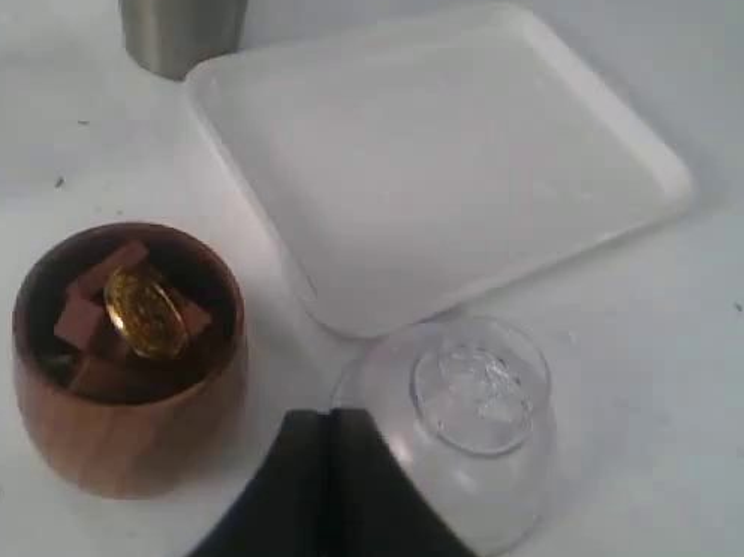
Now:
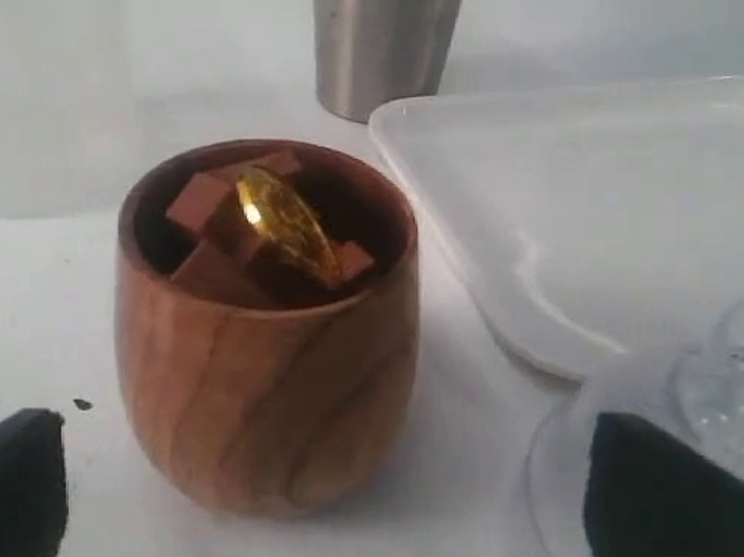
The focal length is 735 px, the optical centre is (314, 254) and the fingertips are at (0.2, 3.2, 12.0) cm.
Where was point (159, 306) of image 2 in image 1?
[63, 409]
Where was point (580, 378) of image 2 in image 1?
[371, 338]
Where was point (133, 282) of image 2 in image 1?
[38, 388]
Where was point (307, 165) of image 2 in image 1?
[152, 246]
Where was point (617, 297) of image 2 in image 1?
[393, 254]
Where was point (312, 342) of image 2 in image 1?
[178, 413]
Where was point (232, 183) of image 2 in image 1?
[103, 306]
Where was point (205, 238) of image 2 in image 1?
[90, 356]
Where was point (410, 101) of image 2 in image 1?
[217, 62]
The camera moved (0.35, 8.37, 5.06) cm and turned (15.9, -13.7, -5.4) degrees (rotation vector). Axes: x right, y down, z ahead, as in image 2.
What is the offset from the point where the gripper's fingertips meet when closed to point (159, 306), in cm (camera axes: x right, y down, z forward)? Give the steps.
In image 1: (63, 409)
Lens distortion: small
With the camera's turn undone = (63, 409) rotated by (-15.9, 13.7, 5.4) degrees = (210, 608)
Parallax in y = 608 - 306 = 302 px
Pixels from centre = 608 - 254 = 354 px
Depth = (focal length · move down - pixels from centre · move ahead) / parallax = (735 · 8.37 - 354 · 5.06) / 302 = (6151.95 - 1791.24) / 302 = 4360.71 / 302 = 14.4 cm
Right of the camera = (x - centre x) · depth / focal length = (159 - 314) · 14.4 / 735 = -3.0 cm
Down from the camera = (y - centre y) · depth / focal length = (306 - 254) · 14.4 / 735 = 1.0 cm
From the fingertips = (right, down, depth) - fingertips = (-3.0, 1.0, 14.4) - (0.2, 3.2, 12.0) = (-3.2, -2.2, 2.4) cm
Is that point where the fingertips would close? no
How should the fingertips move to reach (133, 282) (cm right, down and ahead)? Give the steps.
In image 1: (38, 388)
Lens distortion: small
With the camera's turn undone = (38, 388) rotated by (-15.9, 13.7, 5.4) degrees = (190, 580)
Parallax in y = 580 - 282 = 298 px
Pixels from centre = 580 - 254 = 326 px
Depth = (focal length · move down - pixels from centre · move ahead) / parallax = (735 · 8.37 - 326 · 5.06) / 298 = (6151.95 - 1649.56) / 298 = 4502.39 / 298 = 15.1 cm
Right of the camera = (x - centre x) · depth / focal length = (133 - 314) · 15.1 / 735 = -3.7 cm
Down from the camera = (y - centre y) · depth / focal length = (282 - 254) · 15.1 / 735 = 0.6 cm
From the fingertips = (right, down, depth) - fingertips = (-3.7, 0.6, 15.1) - (0.2, 3.2, 12.0) = (-3.9, -2.6, 3.1) cm
Is that point where the fingertips would close? no
